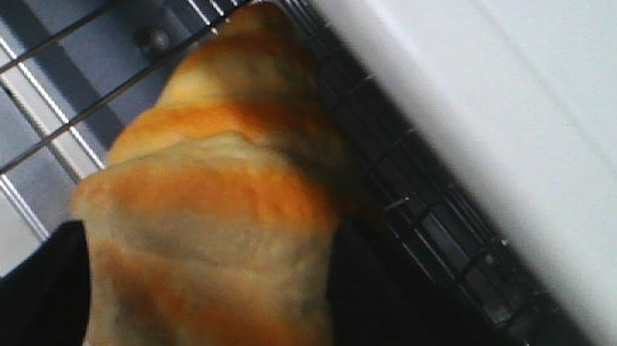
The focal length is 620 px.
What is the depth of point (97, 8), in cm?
23.4
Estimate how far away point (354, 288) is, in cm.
10.2
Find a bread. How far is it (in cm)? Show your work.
Pixel: (218, 200)
Endpoints: (72, 207), (358, 207)
Apparent size = 358 - 72 = 286 px
Real size: about 6.7 cm
Depth = focal length * real size / apparent size = 620 * 6.7 / 286 = 14.5 cm
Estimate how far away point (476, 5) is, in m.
0.077
